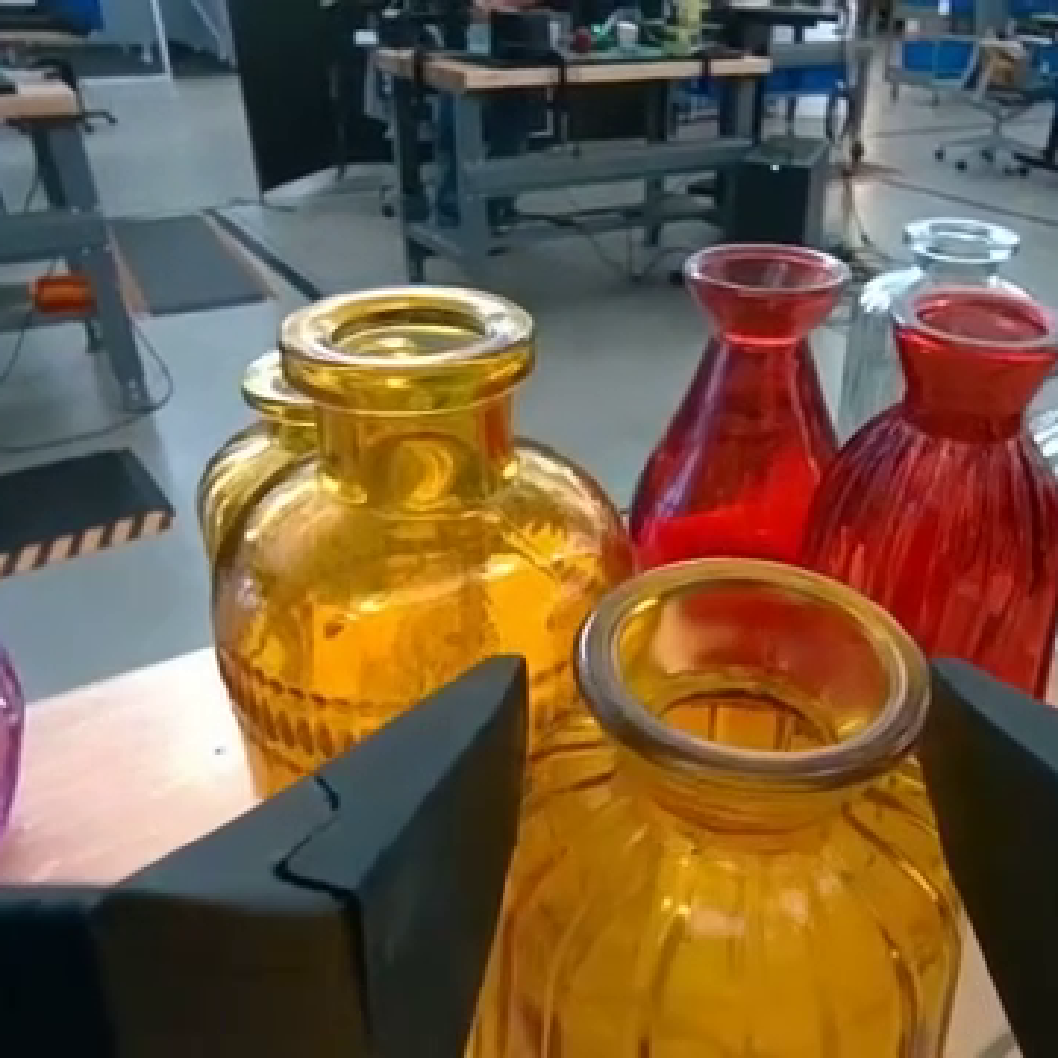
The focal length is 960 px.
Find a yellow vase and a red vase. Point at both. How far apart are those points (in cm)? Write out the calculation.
Yellow vase: at (430, 553), depth ≈ 13.8 cm
Red vase: at (745, 451), depth ≈ 24.9 cm
Gap in the image plane ≈ 6.2 cm
Depth gap = 24.9 - 13.8 = 11.1 cm
Straight-line distance = sqrt(gap in the image plane^2 + depth gap^2) = sqrt(6.2^2 + 11.1^2) = 12.7 cm
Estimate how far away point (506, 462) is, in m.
0.147
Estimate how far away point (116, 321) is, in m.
2.733
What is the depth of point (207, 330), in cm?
335.5
